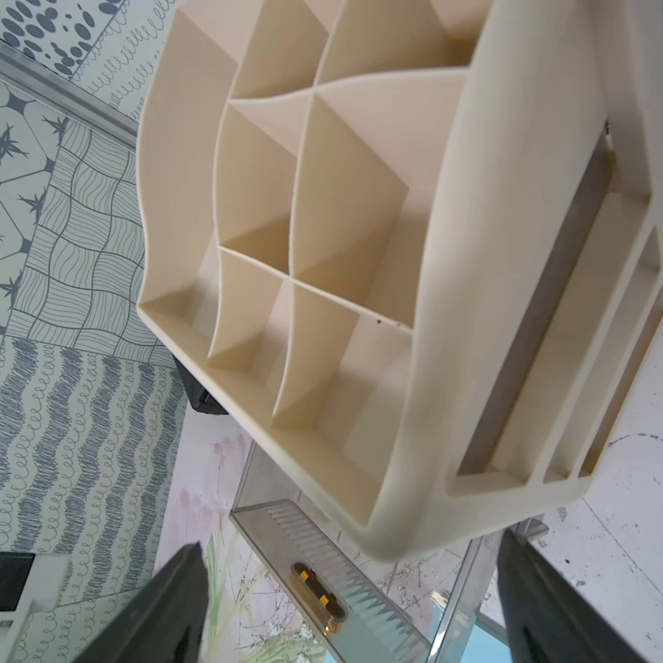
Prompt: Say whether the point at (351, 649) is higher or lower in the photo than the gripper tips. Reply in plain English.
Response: In the photo, the point at (351, 649) appears lower than the gripper tips.

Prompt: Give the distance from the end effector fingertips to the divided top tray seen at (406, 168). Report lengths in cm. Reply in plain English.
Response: The divided top tray seen at (406, 168) sits 10.9 centimetres from the gripper's fingertips.

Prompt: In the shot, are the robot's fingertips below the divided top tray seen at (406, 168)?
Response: Yes.

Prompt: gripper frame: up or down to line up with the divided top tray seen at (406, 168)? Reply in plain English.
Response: In the tool frame, pointing straight at the divided top tray seen at (406, 168) requires the gripper to move up.

